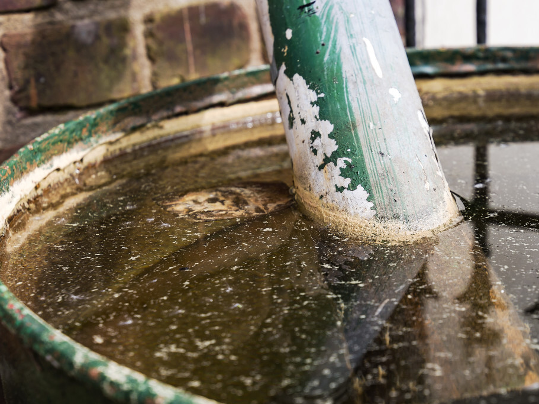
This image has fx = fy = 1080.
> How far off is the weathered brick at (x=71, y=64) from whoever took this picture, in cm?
about 171.1 cm
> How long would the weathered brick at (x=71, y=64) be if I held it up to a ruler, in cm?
about 20.0 cm
